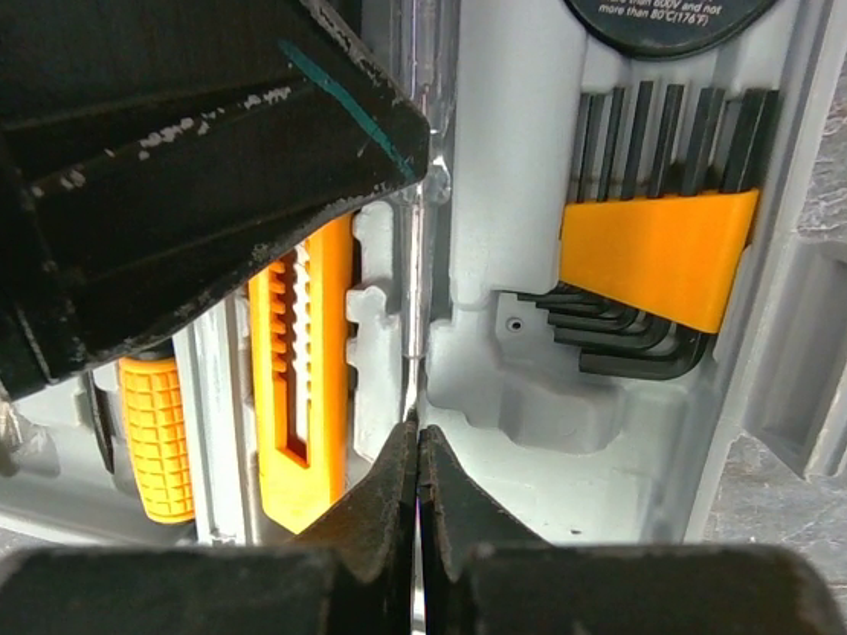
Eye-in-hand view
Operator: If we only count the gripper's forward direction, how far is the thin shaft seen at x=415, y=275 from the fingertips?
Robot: roughly 22 millimetres
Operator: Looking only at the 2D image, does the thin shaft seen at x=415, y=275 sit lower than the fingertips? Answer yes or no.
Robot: no
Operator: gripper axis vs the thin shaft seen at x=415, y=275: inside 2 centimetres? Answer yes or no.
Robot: no
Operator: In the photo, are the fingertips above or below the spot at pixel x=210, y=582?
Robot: above
